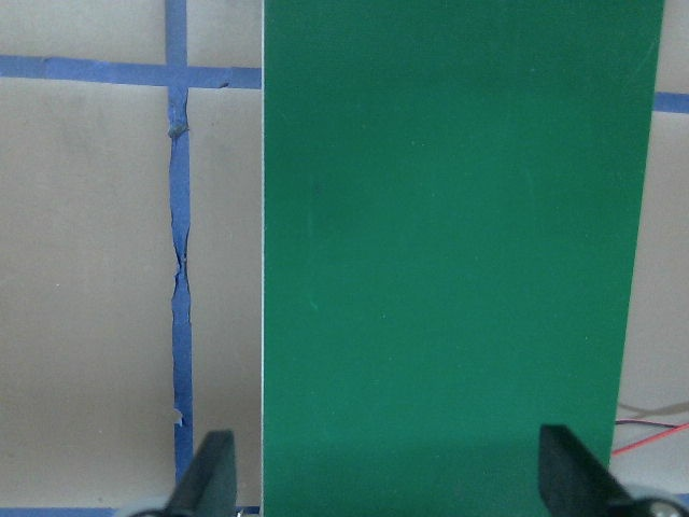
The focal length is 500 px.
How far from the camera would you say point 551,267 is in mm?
202

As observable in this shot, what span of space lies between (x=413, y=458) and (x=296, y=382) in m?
0.060

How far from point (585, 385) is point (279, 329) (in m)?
0.130

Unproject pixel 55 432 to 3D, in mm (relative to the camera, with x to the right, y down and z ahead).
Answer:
(-157, 94, 269)

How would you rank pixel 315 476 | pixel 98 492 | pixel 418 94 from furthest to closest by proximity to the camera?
pixel 98 492 → pixel 315 476 → pixel 418 94

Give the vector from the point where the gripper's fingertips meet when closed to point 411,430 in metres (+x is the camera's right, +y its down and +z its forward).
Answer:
(0.015, 0.014, 0.048)

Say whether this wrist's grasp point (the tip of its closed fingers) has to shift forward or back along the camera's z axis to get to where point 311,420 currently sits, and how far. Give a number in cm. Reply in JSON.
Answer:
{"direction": "forward", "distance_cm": 4.3}

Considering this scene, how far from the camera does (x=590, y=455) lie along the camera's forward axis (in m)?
0.125

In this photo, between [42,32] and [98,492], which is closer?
[42,32]

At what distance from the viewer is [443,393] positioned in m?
0.207

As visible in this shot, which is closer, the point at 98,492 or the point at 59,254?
the point at 59,254

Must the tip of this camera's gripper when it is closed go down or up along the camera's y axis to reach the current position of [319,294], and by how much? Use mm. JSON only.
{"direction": "up", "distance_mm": 44}

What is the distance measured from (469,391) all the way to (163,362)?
6.33 inches

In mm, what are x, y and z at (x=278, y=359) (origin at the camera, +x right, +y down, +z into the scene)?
(-27, 40, 198)

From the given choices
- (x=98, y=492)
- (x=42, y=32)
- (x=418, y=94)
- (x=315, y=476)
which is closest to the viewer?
(x=418, y=94)

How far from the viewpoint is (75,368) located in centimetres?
26.5

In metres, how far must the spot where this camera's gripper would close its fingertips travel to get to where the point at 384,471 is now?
0.060

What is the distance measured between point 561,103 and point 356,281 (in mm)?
104

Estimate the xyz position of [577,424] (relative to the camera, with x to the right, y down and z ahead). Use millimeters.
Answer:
(99, 71, 214)

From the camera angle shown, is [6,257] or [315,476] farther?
[6,257]

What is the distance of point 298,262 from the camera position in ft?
0.629

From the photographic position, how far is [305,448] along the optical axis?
0.205 metres

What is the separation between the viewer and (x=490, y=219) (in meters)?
0.197

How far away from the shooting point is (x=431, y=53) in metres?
0.185

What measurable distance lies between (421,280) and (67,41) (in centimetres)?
20.3

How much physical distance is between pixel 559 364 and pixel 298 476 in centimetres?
11.8

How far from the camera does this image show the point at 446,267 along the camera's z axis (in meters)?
0.198
